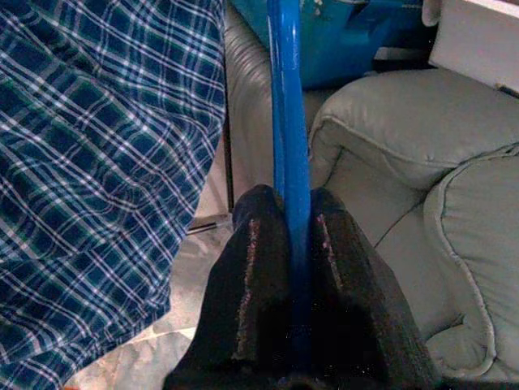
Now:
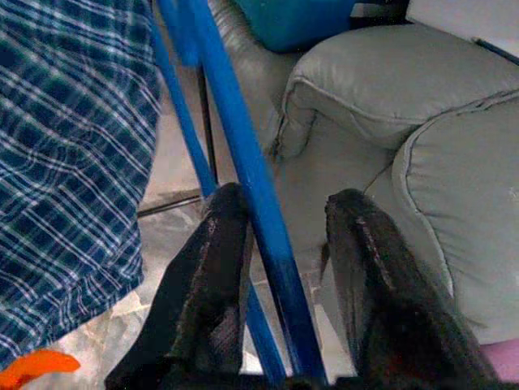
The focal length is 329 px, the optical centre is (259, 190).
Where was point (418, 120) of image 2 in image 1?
[451, 163]
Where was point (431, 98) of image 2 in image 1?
[462, 143]
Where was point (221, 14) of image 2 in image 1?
[248, 50]
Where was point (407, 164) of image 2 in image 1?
[442, 206]
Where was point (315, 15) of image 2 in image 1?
[343, 56]
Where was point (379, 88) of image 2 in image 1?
[411, 130]
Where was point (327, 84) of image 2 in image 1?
[357, 124]
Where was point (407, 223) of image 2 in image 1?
[440, 264]
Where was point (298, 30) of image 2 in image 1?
[325, 70]
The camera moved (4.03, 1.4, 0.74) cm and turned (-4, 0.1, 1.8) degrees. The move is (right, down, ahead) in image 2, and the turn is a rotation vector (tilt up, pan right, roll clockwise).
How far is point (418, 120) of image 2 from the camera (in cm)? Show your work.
Match in image 1: (451, 163)
Lens distortion: small
Without the rotation = (451, 163) rotated by (4, -0.1, -1.8) degrees = (451, 134)
Shift in x = 451 − 418 = 33 px
Pixels from centre = 451 − 259 = 192 px
Depth = (focal length × move right − pixels from centre × move ahead) / shift = (329 × 4.03 − 192 × 0.74) / 33 = (1325.87 − 142.08) / 33 = 1183.79 / 33 = 35.9 cm
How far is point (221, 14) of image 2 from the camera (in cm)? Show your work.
Match in image 1: (248, 50)
Lens distortion: small
Without the rotation = (248, 50) rotated by (4, -0.1, -1.8) degrees = (242, 22)
Shift in x = 242 − 221 = 21 px
Pixels from centre = 242 − 259 = -17 px
Depth = (focal length × move right − pixels from centre × move ahead) / shift = (329 × 4.03 − (-17) × 0.74) / 21 = (1325.87 − (-12.58)) / 21 = 1338.45 / 21 = 63.7 cm
